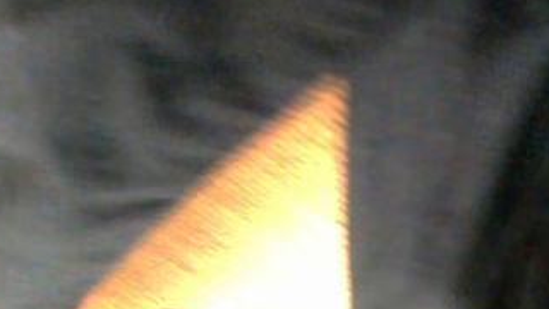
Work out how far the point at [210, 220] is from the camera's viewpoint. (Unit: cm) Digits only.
13.8
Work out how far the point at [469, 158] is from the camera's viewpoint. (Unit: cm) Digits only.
10.6
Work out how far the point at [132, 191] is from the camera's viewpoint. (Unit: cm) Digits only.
13.7
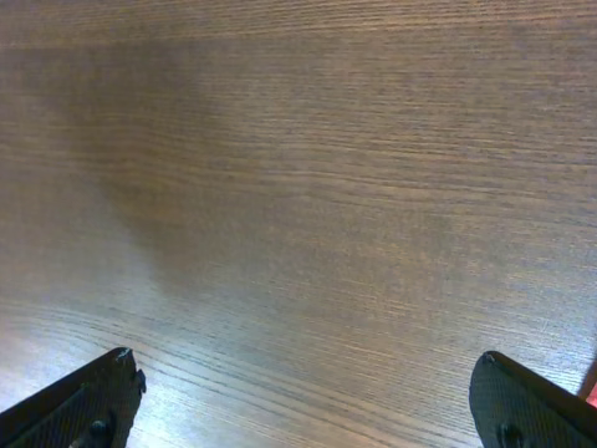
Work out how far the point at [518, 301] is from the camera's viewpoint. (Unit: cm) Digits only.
23.2
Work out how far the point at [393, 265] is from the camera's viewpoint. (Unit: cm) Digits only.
25.8
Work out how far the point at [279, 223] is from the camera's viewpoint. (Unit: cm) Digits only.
28.6
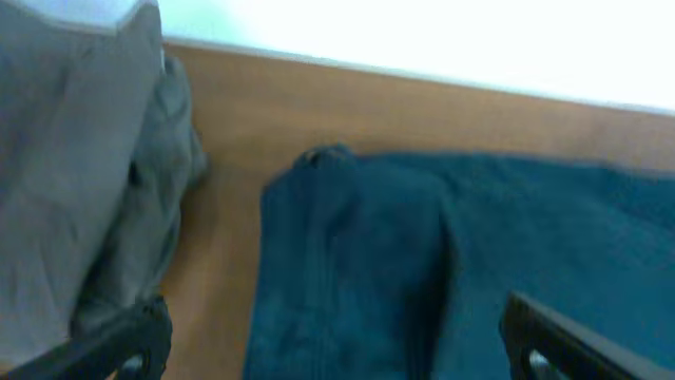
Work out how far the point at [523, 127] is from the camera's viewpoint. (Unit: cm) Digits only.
35.7
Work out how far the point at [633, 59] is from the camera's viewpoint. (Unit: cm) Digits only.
34.8
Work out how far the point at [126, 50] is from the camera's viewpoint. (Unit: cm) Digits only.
25.2
